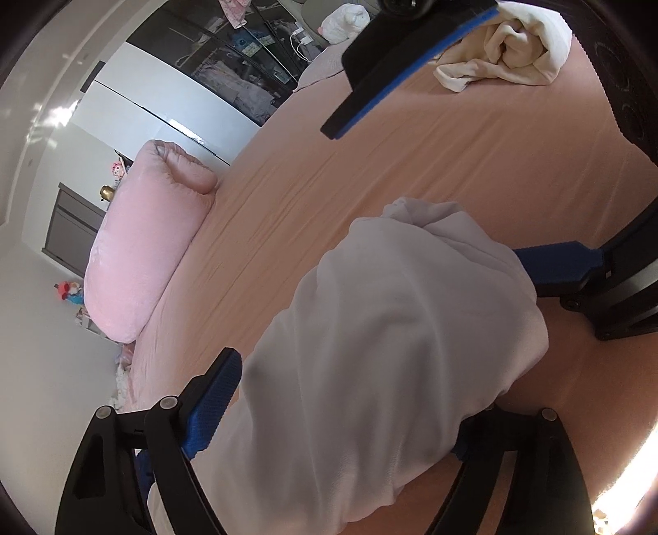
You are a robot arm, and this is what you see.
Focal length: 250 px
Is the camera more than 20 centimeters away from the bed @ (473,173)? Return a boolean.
false
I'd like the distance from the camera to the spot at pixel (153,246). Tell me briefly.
Somewhere near 74.7 centimeters.
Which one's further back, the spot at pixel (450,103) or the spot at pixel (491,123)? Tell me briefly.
The spot at pixel (450,103) is deeper.
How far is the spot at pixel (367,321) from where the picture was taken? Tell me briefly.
Estimated at 8.6 centimeters.
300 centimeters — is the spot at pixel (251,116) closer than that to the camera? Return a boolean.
true
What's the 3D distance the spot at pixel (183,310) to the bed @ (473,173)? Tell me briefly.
Close to 56.1 centimeters.
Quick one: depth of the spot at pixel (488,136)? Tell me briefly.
Roughly 13.3 centimeters.
